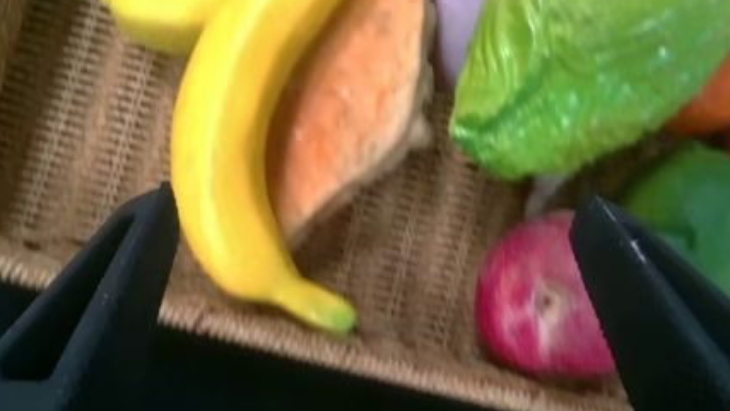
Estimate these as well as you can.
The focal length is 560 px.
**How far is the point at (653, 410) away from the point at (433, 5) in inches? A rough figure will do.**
7 in

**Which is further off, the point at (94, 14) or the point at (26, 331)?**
The point at (94, 14)

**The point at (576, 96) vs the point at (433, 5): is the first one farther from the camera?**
No

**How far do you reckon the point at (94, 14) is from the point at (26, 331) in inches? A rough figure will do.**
9 in

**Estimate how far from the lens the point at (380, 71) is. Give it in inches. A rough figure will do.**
9 in

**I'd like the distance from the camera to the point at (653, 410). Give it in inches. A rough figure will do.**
4 in

